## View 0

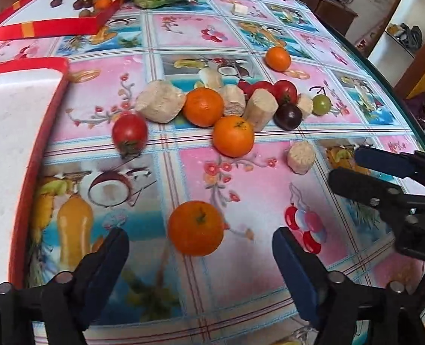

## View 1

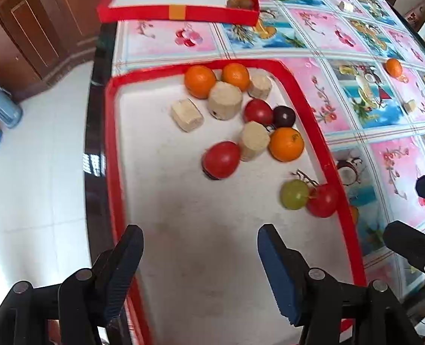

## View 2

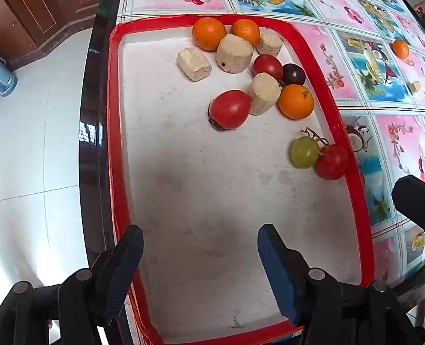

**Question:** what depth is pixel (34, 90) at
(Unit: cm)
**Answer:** It's roughly 99.7 cm from the lens.

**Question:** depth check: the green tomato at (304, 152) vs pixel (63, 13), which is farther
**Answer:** Pixel (63, 13), by depth.

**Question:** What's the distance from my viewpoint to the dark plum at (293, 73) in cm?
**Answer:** About 20.8 cm.

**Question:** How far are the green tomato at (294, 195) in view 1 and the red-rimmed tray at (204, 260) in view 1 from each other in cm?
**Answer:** ~9.9 cm

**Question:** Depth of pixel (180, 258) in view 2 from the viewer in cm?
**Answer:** Its depth is about 17.3 cm.

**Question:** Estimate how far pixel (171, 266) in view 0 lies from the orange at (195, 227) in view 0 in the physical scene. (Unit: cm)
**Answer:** Around 3.7 cm.

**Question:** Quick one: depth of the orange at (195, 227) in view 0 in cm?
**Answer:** Close to 13.0 cm.

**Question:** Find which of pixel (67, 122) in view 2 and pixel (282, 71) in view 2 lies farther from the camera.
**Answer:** It would be pixel (67, 122) in view 2.

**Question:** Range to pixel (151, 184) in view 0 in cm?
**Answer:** Somewhere near 17.0 cm.

